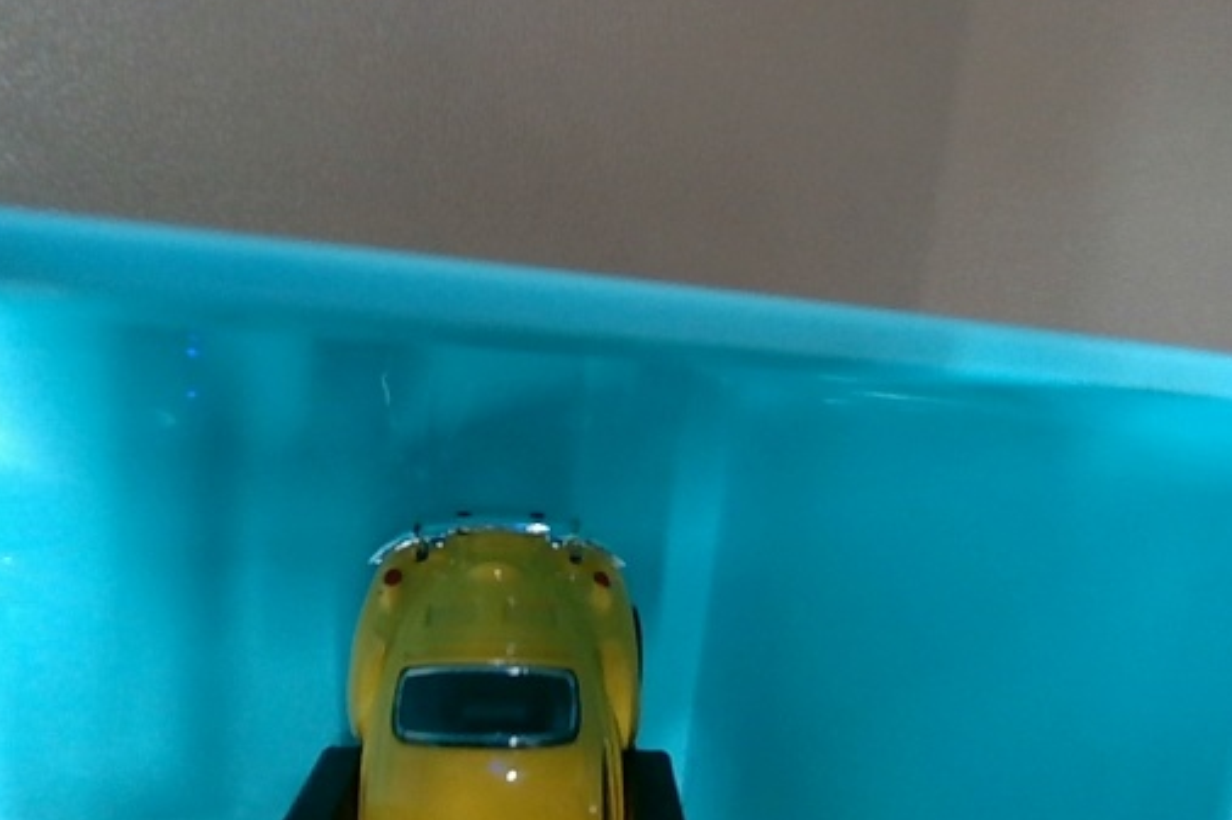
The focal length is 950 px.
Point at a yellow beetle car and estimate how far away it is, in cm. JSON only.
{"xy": [500, 648], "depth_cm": 13.5}
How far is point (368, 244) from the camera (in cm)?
15.1
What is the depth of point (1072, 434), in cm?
11.3
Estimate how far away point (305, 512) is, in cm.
15.7
